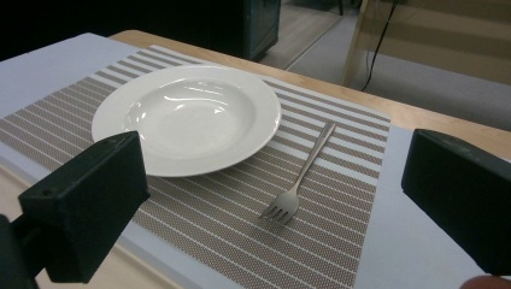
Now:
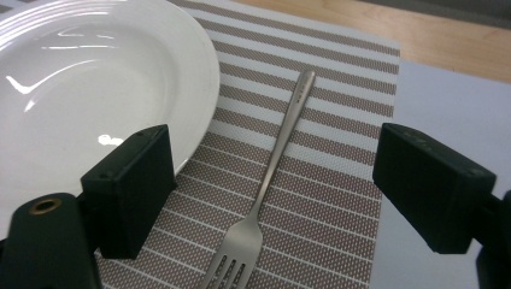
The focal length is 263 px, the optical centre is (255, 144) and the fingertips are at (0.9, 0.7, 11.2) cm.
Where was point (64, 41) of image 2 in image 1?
[197, 86]
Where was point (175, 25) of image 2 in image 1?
[257, 88]
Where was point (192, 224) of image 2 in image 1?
[254, 190]
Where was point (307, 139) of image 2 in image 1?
[329, 157]
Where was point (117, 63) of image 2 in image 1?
[220, 103]
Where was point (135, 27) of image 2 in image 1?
[236, 86]
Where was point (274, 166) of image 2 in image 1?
[307, 168]
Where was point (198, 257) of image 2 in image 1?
[257, 206]
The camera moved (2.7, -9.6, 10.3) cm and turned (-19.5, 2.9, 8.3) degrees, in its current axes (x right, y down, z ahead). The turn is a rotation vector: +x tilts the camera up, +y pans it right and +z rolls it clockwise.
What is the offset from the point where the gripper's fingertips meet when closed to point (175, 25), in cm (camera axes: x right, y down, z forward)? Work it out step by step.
Same point in image 1: (257, 88)
Lens distortion: small
Without the rotation = (257, 88) rotated by (19.5, -2.9, -8.3) degrees = (226, -16)
Disparity in x = 226 - 175 = 51 px
Pixels from centre = 226 - 255 = -29 px
Depth = (focal length · move right - pixels from centre · move ahead) / disparity = (263 · 2.7 - (-29) · 10.3) / 51 = (710.1 - (-298.7)) / 51 = 1008.8 / 51 = 19.8 cm
Right of the camera = (x - centre x) · depth / focal length = (175 - 255) · 19.8 / 263 = -6.0 cm
Down from the camera = (y - centre y) · depth / focal length = (25 - 144) · 19.8 / 263 = -9.0 cm
From the fingertips = (right, down, depth) - fingertips = (-6.0, -9.0, 19.8) - (0.9, 0.7, 11.2) = (-6.9, -9.7, 8.6) cm
Between the fingers? no
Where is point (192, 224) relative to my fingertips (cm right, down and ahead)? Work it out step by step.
Same point in image 1: (254, 190)
Lens distortion: small
Without the rotation = (254, 190) rotated by (19.5, -2.9, -8.3) degrees = (241, 101)
Disparity in y = 101 - 224 = -123 px
Pixels from centre = 101 - 144 = -43 px
Depth = (focal length · move down - pixels from centre · move ahead) / disparity = (263 · (-9.6) - (-43) · 10.3) / (-123) = (-2524.8 - (-442.9)) / (-123) = -2081.9 / (-123) = 16.9 cm
Right of the camera = (x - centre x) · depth / focal length = (192 - 255) · 16.9 / 263 = -4.0 cm
Down from the camera = (y - centre y) · depth / focal length = (224 - 144) · 16.9 / 263 = 5.1 cm
From the fingertips = (right, down, depth) - fingertips = (-4.0, 5.1, 16.9) - (0.9, 0.7, 11.2) = (-4.9, 4.4, 5.7) cm
Between the fingers? no
